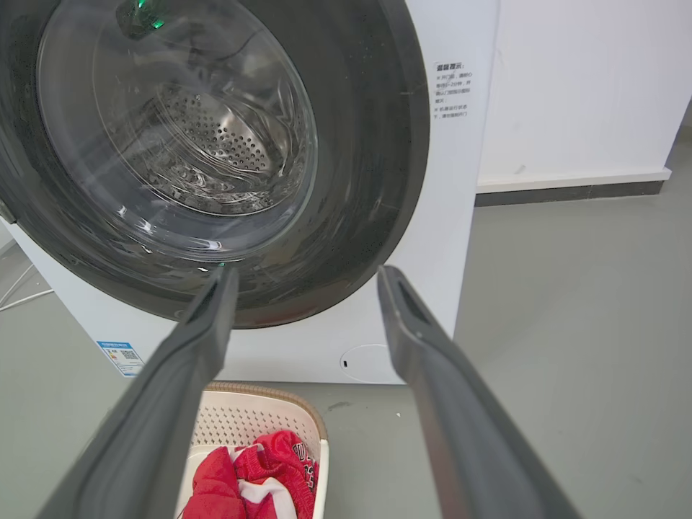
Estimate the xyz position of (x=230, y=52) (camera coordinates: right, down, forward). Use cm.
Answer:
(-11.3, -20.3, 33.2)

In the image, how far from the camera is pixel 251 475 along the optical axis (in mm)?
479

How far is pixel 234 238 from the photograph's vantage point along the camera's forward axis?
44.7 centimetres

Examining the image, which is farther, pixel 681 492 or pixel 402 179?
pixel 681 492

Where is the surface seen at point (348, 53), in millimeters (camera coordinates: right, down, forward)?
(2, -156, 269)

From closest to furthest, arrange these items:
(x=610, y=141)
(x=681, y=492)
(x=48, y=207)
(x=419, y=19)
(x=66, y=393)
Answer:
(x=419, y=19) < (x=48, y=207) < (x=681, y=492) < (x=66, y=393) < (x=610, y=141)

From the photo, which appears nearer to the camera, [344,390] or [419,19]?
[419,19]

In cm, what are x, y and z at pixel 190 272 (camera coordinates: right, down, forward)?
(-20.5, 1.6, 44.8)

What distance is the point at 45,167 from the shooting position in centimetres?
36.4

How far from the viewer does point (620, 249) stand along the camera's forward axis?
88.4 cm

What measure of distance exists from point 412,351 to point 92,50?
428 millimetres

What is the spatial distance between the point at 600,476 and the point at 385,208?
50.9 cm

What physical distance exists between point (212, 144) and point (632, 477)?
0.720 m

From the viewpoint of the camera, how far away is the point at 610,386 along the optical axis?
631mm

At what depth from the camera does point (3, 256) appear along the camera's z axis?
1.090 m

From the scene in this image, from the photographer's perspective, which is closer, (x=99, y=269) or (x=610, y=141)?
(x=99, y=269)

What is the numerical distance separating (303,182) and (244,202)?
108 millimetres

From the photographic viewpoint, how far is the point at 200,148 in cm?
41.5

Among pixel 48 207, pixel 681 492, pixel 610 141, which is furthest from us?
pixel 610 141

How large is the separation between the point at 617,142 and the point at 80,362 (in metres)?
1.420

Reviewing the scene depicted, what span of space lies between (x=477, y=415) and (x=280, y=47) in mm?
306

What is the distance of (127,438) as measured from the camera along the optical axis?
59 mm

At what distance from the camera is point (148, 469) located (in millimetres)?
57
